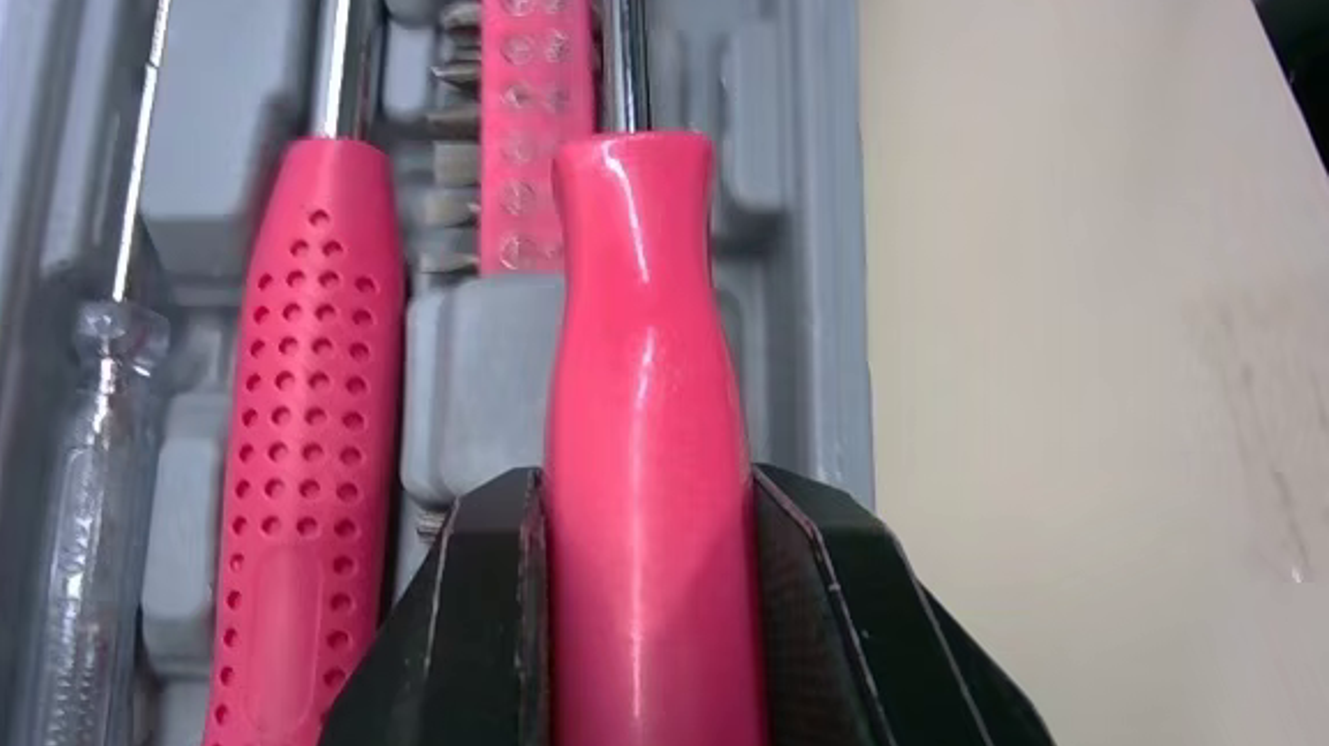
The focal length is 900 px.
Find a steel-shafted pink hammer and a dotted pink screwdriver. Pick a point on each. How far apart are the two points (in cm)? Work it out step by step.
Steel-shafted pink hammer: at (650, 344), depth ~ 9.0 cm
Dotted pink screwdriver: at (291, 526), depth ~ 10.6 cm
Gap across the image ~ 4.6 cm
Depth gap = 10.6 - 9.0 = 1.6 cm
Total distance = sqrt(gap across the image**2 + depth gap**2) = sqrt(4.6**2 + 1.6**2) = 4.9 cm
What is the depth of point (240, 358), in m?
0.113
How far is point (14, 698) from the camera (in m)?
0.110
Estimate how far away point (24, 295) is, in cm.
12.1
